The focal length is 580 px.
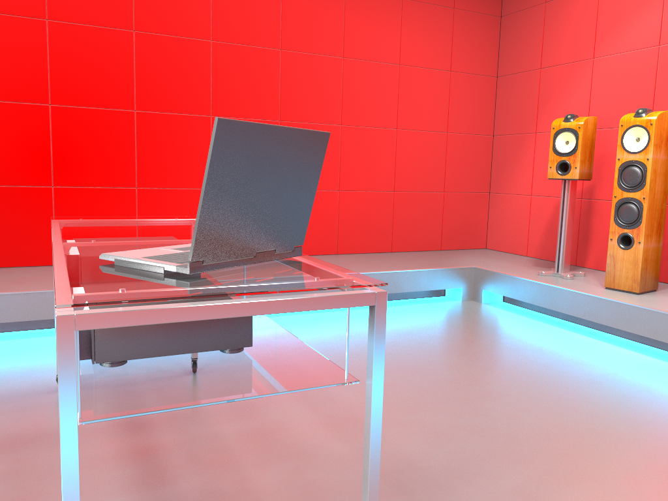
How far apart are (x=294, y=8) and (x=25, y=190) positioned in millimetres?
2192

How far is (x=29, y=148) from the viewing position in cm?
353

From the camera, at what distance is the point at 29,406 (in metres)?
2.13

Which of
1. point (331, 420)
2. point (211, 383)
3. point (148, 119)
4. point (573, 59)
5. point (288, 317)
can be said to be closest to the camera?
point (211, 383)

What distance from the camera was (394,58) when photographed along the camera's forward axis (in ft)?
14.9

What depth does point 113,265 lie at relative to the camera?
1.17m

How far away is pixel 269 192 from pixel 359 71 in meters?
3.52

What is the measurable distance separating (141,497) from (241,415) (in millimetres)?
580

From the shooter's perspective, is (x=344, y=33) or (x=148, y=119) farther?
(x=344, y=33)

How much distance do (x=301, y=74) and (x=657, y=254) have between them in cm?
264

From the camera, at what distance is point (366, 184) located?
15.1 ft

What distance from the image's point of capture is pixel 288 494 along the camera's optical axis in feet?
5.26

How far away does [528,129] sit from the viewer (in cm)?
471

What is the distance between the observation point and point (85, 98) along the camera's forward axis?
3.63 metres

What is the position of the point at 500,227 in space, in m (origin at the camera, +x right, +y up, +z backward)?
(1.45, 0.20, -5.04)

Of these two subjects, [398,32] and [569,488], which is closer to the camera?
[569,488]

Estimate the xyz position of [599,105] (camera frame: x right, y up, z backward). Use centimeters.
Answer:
(188, 103, -410)

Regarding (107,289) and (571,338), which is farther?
(571,338)

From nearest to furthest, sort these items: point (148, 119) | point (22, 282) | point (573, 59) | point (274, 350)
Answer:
point (274, 350)
point (22, 282)
point (148, 119)
point (573, 59)

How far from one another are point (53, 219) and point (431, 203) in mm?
3352

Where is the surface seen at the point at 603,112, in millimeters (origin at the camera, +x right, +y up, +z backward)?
(1896, 970, -4066)

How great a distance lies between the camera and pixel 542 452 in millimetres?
1896

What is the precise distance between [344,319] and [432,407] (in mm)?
1359
